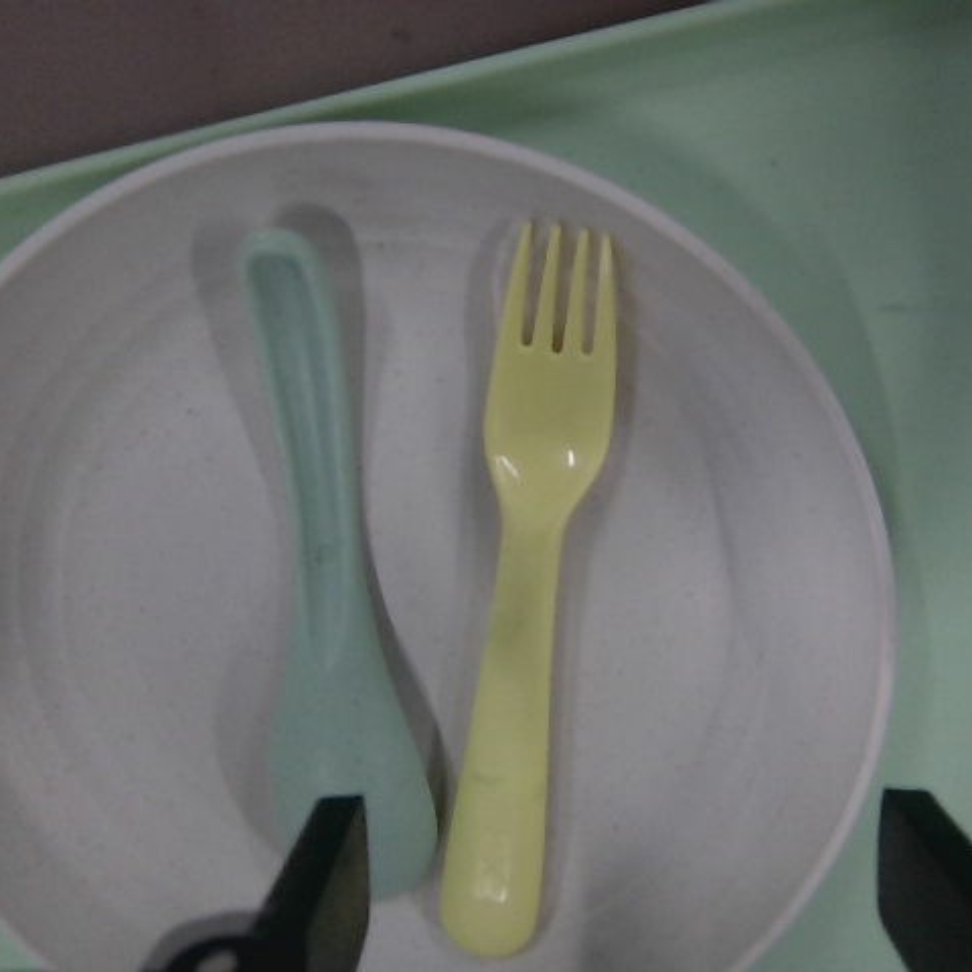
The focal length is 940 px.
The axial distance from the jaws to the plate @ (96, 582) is 1.5 in.
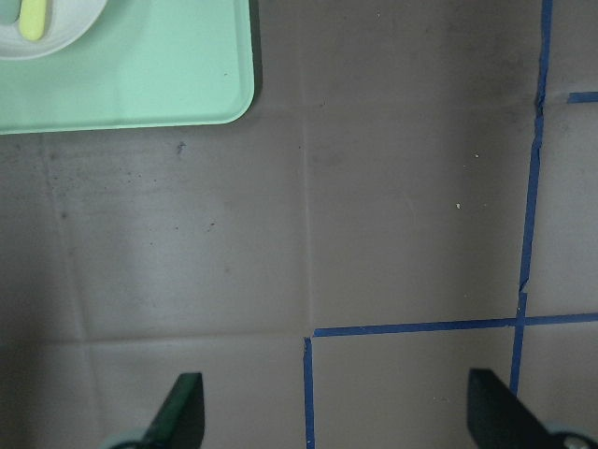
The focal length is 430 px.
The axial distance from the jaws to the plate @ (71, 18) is 9.7 in.
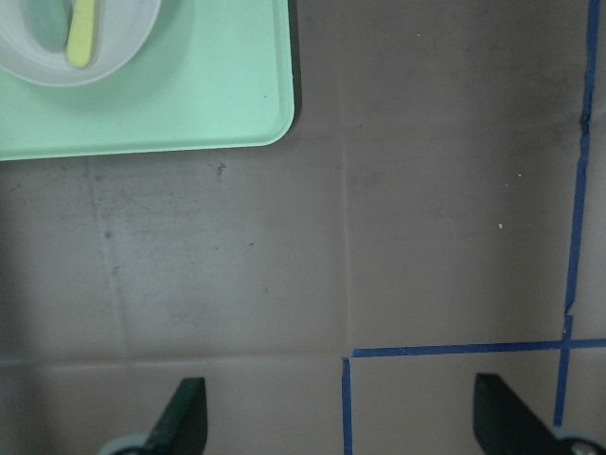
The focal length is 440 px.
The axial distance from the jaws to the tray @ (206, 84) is 10.5 in.
